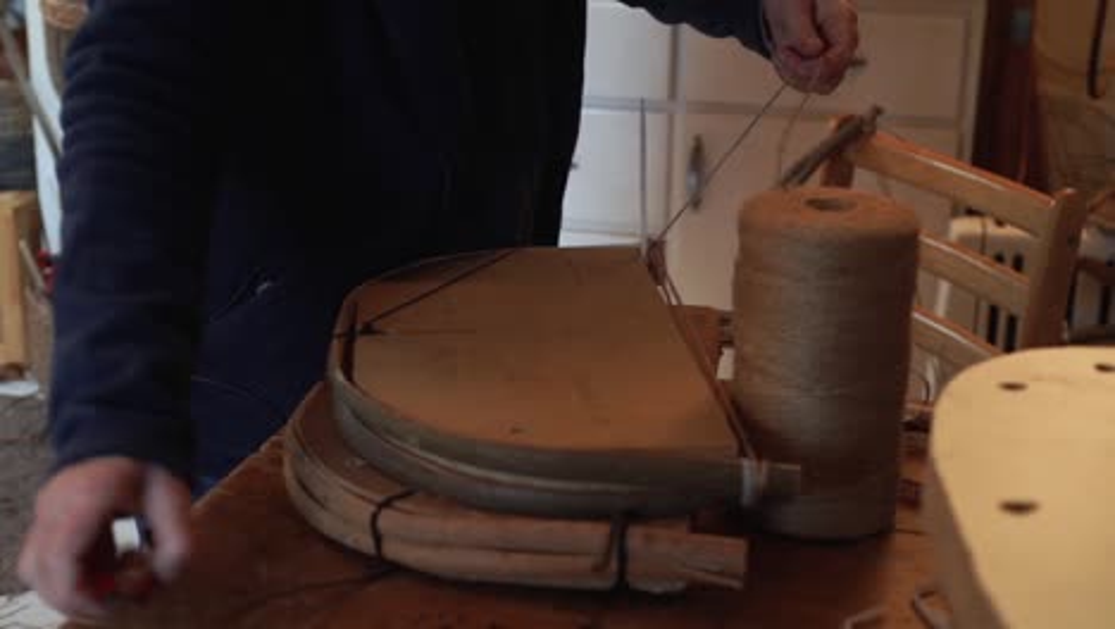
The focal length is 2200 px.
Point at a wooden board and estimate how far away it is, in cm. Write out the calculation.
Location: (539, 353)
Endpoints: (358, 315), (706, 382)
Size in pixels = √((706 - 358)² + (382 - 315)²) = 354 px
Physical size ≈ 28.9 cm
Distance from the camera = focal length × physical size / size in pixels = 2200 × 28.9 / 354 = 179.6 cm
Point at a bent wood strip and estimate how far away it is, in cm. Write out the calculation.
Location: (472, 530)
Endpoints: (287, 472), (739, 577)
Size in pixels = √((739 - 287)² + (577 - 472)²) = 464 px
Physical size ≈ 35.1 cm
Distance from the camera = focal length × physical size / size in pixels = 2200 × 35.1 / 464 = 166.4 cm
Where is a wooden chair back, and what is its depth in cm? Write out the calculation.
Location: (970, 263)
Endpoints: (844, 117), (1063, 327)
Size in pixels = √((1063 - 844)² + (327 - 117)²) = 303 px
Physical size ≈ 34.0 cm
Distance from the camera = focal length × physical size / size in pixels = 2200 × 34.0 / 303 = 246.9 cm
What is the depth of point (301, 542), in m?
1.72
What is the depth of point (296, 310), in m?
2.03
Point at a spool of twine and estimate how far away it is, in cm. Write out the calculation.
Location: (825, 351)
Endpoints: (820, 189), (832, 537)
Size in pixels = √((832 - 820)² + (537 - 189)²) = 348 px
Physical size ≈ 27.1 cm
Distance from the camera = focal length × physical size / size in pixels = 2200 × 27.1 / 348 = 171.3 cm
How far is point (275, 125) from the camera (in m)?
1.96
